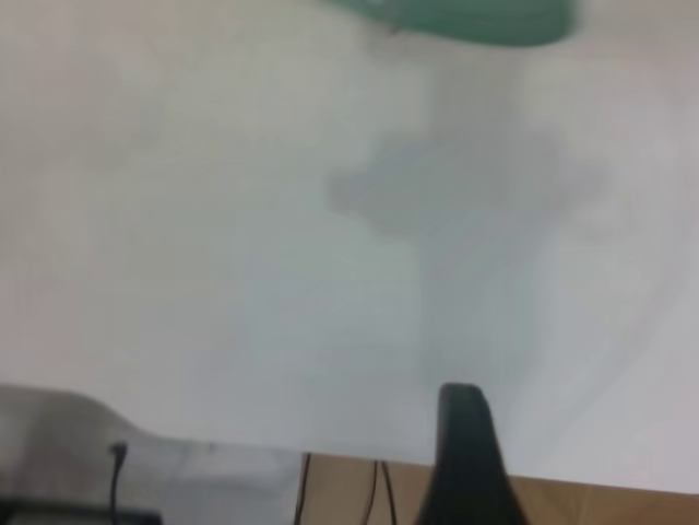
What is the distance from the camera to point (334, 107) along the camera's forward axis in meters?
0.386

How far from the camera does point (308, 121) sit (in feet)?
1.272

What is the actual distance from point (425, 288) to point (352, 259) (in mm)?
50

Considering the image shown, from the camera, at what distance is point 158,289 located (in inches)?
16.29

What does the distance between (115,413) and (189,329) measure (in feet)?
0.263

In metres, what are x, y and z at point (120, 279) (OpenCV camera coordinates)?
(-0.137, 0.007, 0.412)

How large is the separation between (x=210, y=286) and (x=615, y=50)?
0.900 ft

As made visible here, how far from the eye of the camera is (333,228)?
0.406 m

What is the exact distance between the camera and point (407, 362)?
1.412 feet

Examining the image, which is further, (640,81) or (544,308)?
(544,308)

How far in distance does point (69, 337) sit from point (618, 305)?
347 millimetres

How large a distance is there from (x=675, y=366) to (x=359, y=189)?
237mm

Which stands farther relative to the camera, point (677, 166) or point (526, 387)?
point (526, 387)

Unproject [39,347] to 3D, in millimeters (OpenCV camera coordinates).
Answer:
(-191, 50, 422)

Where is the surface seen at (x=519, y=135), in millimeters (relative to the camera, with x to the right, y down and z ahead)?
(103, -78, 392)

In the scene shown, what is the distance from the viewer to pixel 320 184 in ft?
1.307

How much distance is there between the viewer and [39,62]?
0.376 metres

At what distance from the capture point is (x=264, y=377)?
1.414ft

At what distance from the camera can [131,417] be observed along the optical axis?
0.437 meters

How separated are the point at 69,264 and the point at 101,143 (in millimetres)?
77

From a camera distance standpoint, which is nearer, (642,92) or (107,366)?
(642,92)
